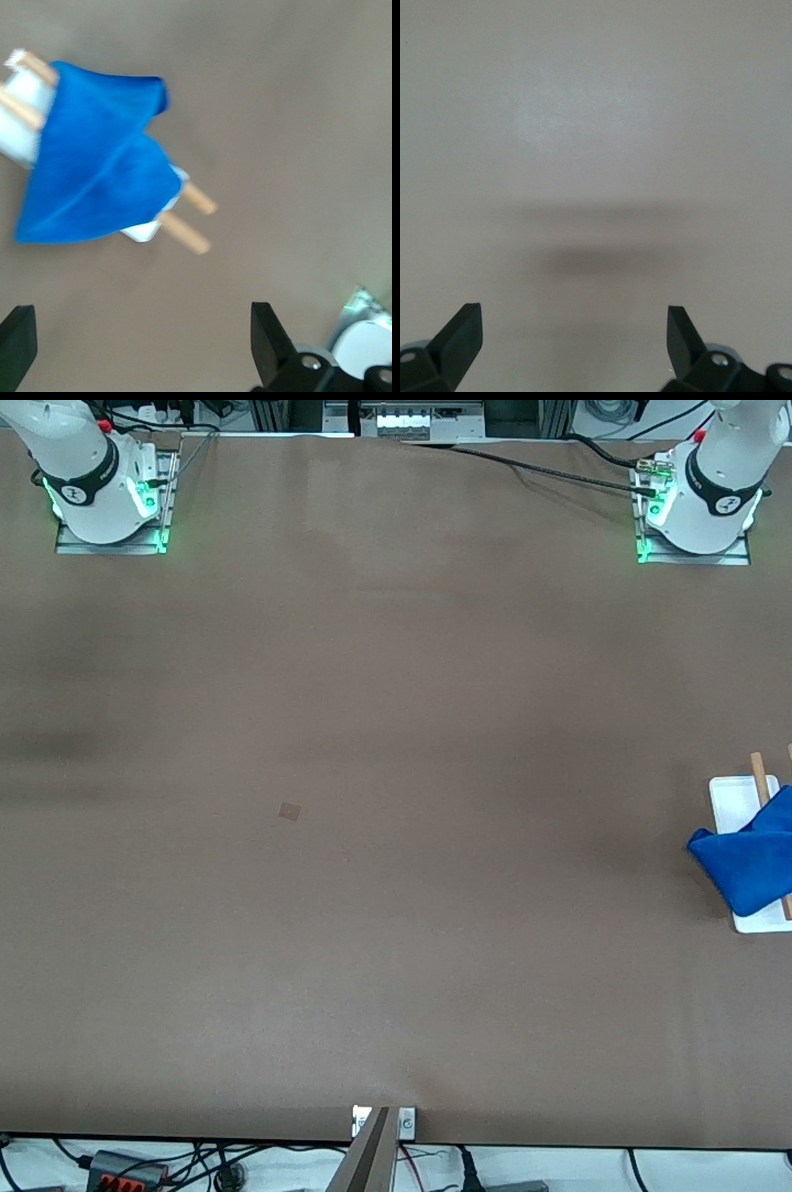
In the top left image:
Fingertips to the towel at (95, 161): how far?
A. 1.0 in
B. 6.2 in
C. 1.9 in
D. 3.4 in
B.
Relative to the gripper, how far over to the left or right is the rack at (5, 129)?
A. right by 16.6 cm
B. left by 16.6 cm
B.
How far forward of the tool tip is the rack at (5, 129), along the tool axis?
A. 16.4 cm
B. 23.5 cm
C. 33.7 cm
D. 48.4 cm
B.
